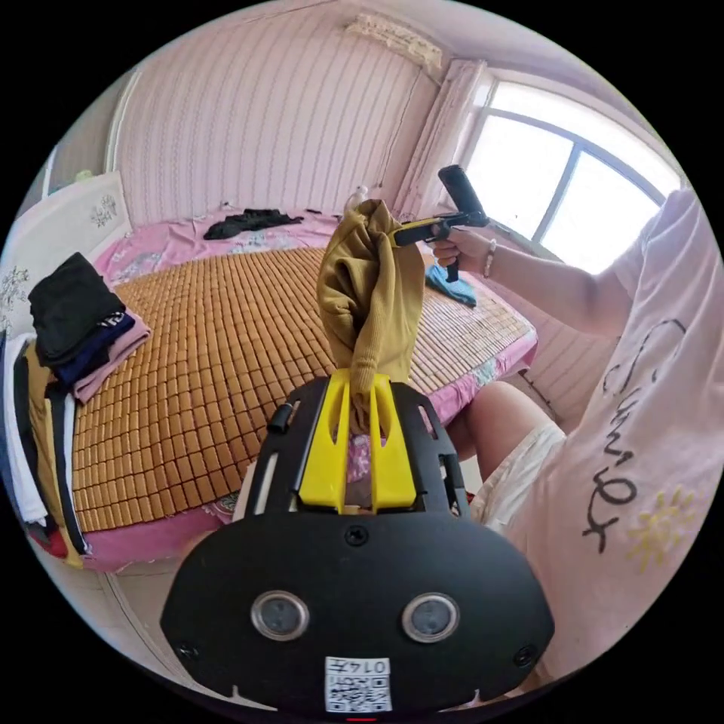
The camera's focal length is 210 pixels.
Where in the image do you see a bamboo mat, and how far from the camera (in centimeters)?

219,339, 48.1 cm

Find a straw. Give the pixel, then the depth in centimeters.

I don't see the straw anywhere in the frame.

